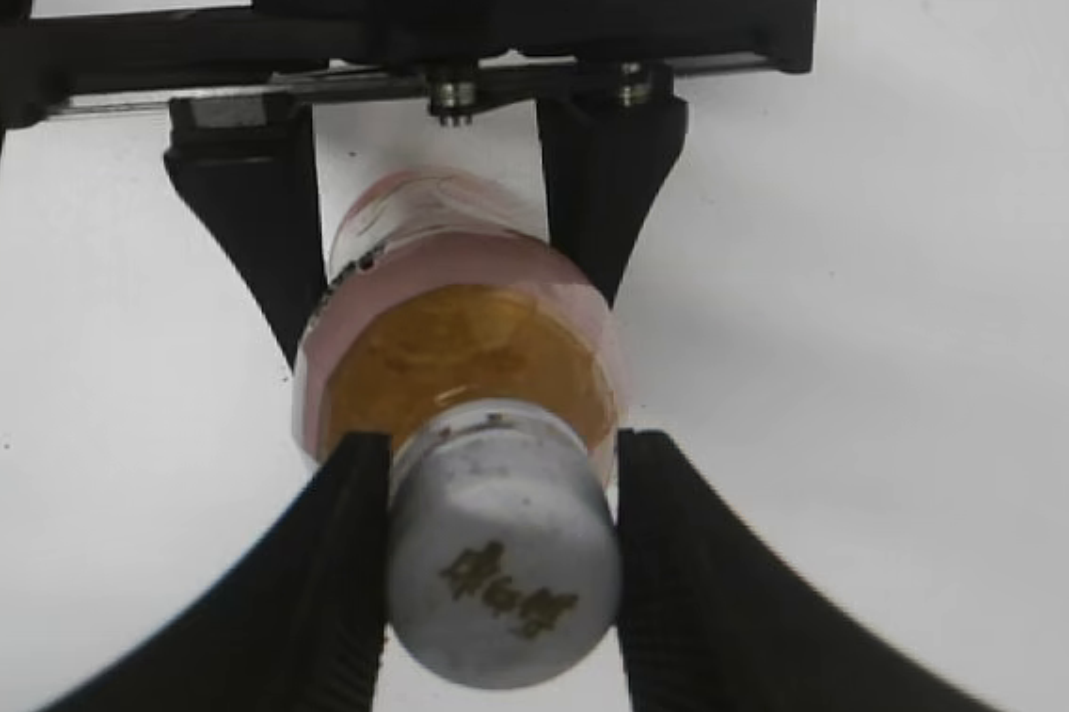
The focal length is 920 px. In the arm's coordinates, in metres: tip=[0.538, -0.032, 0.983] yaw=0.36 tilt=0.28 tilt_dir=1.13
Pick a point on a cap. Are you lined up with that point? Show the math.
Cap: pixel (507, 573)
Spot straight below the gripper: (507, 503)
Gap right in the picture ≈ -0.004 m
Gap up in the picture ≈ 0.000 m
Picture right, in the arm's axes = (cos(yaw), sin(yaw)) = (cos(0.36), sin(0.36)) = (0.936, 0.352)
Picture up, in the arm's axes = (-sin(yaw), cos(yaw)) = (-0.352, 0.936)
Move = gap right * picture right + gap up * picture up = -0.004 * (0.936, 0.352) + 0.000 * (-0.352, 0.936) = (-0.004, -0.001) m
Target = tip + move = (0.538, -0.032) + (-0.004, -0.001) = (0.534, -0.033) m
Distance to move = sqrt((-0.004)^2 + (-0.001)^2) = 0.004 m
Lined up (within 0.02 m)? 0.004 < 0.02, so yes
